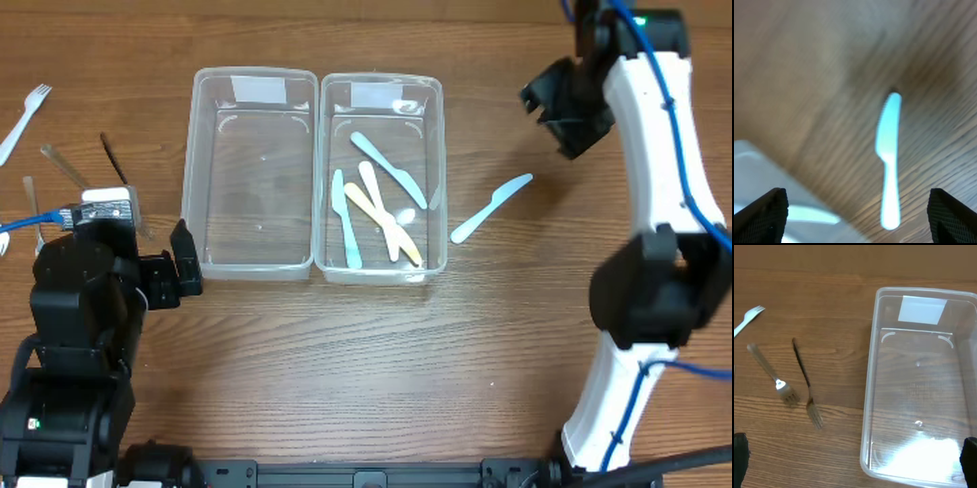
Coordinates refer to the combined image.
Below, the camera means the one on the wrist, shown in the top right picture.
Relative to the gripper, is the light blue plastic knife at column 889, row 159 on the left? -> Nope.
Depth of the light blue plastic knife at column 889, row 159 from the viewer? Tell me briefly. -> 25.2cm.
